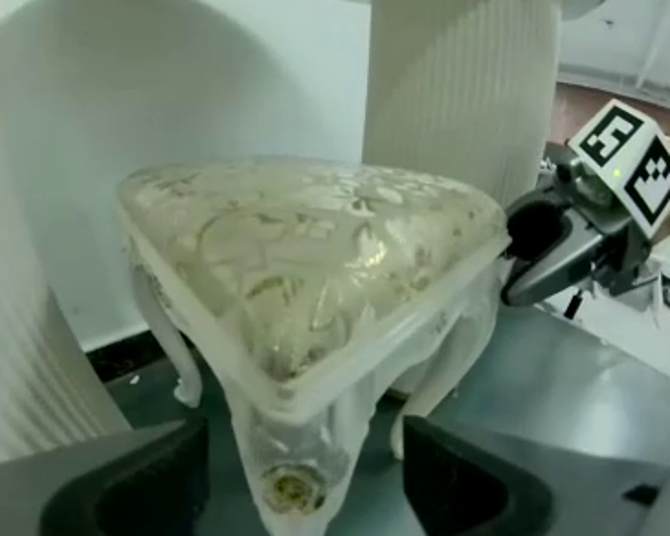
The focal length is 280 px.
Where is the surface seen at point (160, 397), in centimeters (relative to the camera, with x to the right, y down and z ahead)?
(-32.7, 24.3, 43.2)

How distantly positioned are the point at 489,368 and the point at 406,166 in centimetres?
50.6

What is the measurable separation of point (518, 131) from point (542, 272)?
9.60 inches

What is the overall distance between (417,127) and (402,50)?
0.104 metres

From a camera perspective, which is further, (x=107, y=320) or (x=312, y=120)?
(x=312, y=120)

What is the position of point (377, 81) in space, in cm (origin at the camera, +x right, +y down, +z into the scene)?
(6.1, -26.0, 34.9)

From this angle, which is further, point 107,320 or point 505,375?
point 505,375

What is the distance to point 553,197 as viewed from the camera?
0.764 ft

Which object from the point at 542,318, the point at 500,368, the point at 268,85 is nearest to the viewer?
the point at 268,85

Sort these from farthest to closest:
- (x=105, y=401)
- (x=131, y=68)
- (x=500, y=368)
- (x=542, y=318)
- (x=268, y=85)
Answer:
(x=542, y=318)
(x=500, y=368)
(x=268, y=85)
(x=131, y=68)
(x=105, y=401)

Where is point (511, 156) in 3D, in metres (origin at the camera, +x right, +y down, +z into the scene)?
(0.239, -0.152, 0.334)

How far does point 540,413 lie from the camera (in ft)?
1.551

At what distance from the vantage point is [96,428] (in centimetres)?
18.4

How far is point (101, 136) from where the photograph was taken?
34.4 centimetres

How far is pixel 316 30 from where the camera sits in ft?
1.715

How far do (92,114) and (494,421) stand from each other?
0.903 metres

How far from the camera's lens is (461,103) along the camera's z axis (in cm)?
31.4

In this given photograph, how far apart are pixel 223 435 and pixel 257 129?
1.914 feet

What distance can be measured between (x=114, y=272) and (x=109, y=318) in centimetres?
9.5

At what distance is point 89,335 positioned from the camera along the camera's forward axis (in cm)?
41.0

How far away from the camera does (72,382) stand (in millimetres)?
174

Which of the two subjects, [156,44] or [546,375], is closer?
[156,44]

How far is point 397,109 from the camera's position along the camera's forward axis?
1.149 feet
